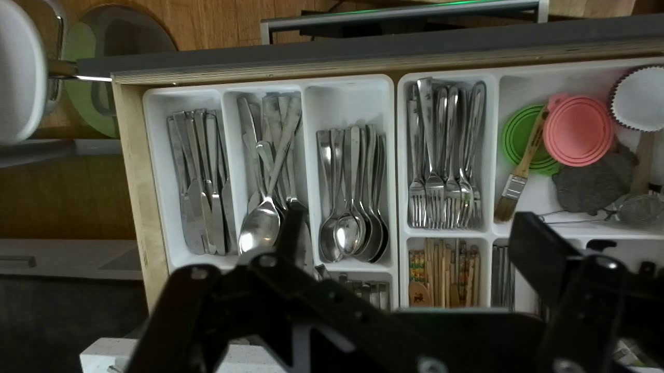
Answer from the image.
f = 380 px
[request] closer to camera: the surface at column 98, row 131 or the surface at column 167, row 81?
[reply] The surface at column 167, row 81.
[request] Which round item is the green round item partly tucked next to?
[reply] The pink round item
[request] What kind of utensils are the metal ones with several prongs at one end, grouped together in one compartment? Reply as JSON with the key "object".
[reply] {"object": "forks"}
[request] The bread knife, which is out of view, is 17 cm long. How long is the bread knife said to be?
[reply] 17 cm
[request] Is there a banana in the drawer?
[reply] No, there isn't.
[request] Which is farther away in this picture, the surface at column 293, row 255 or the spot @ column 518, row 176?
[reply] The spot @ column 518, row 176.
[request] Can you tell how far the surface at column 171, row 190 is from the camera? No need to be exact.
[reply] 60 cm.
